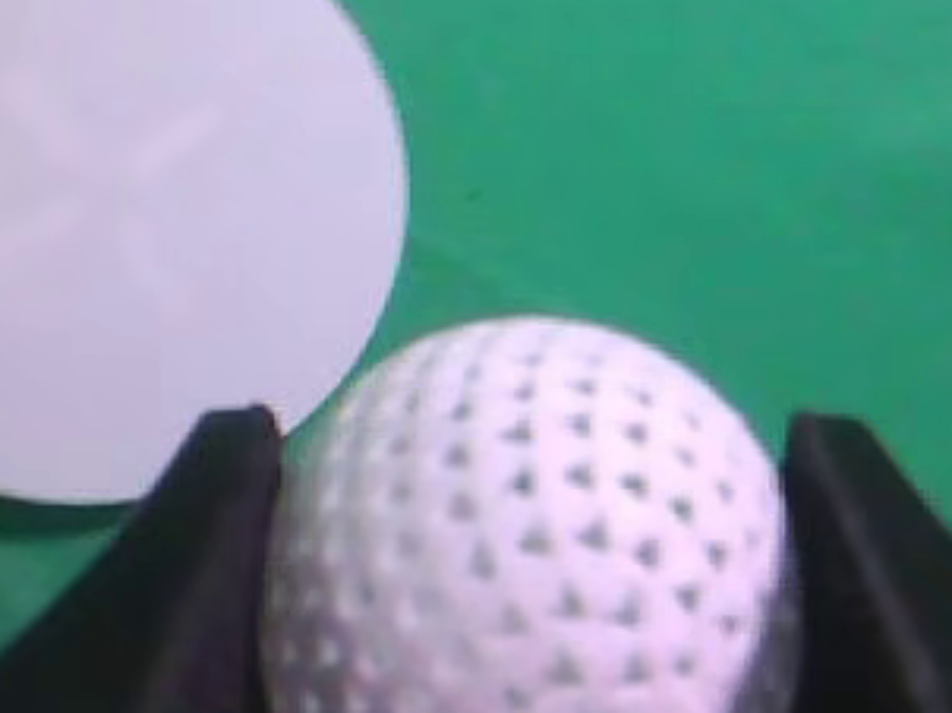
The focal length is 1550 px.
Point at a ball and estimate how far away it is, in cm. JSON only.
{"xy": [534, 604], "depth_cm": 9.7}
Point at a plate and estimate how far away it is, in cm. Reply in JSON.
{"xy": [83, 194], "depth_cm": 30.3}
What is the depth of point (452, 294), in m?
0.307
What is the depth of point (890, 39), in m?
0.309
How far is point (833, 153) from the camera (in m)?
0.308
